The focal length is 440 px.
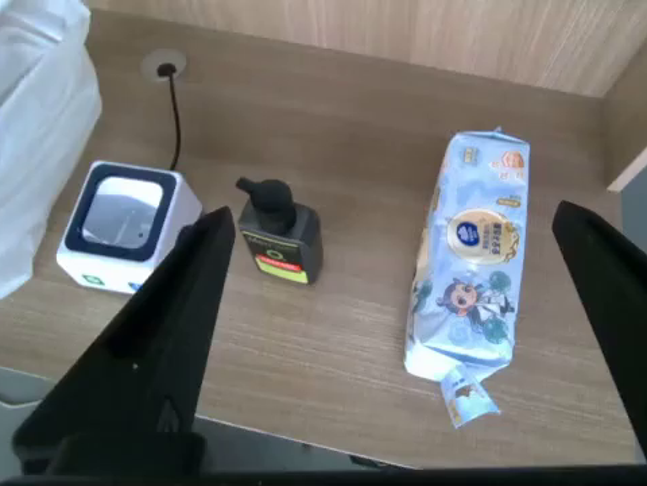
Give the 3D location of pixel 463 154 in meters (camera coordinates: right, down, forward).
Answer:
(0.128, -0.081, 0.397)

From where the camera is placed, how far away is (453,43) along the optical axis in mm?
519

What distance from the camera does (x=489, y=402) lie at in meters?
0.362

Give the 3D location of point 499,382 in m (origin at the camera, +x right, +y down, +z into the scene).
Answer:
(0.167, 0.133, 0.408)

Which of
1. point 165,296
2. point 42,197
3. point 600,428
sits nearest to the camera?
point 165,296

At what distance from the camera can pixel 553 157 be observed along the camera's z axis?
50.7 cm

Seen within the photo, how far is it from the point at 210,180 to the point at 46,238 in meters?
0.177

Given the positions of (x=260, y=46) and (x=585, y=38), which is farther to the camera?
(x=260, y=46)

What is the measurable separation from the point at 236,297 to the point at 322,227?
0.382ft

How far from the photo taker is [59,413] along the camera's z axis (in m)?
0.071

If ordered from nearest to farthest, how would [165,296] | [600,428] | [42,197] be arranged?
[165,296] → [600,428] → [42,197]

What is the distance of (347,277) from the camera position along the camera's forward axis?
0.458 meters

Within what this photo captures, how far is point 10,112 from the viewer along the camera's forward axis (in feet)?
1.388

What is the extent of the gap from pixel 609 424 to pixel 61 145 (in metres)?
0.612

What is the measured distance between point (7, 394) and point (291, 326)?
3.416 feet

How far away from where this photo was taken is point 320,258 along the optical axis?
0.440m

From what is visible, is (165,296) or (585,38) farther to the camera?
(585,38)

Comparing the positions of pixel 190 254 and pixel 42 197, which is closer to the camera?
pixel 190 254

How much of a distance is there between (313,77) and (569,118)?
0.325 metres

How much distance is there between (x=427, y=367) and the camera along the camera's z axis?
0.378 metres

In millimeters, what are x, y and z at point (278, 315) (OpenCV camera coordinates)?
(-44, 72, 443)

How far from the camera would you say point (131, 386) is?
0.076 meters

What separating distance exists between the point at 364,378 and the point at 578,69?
436mm
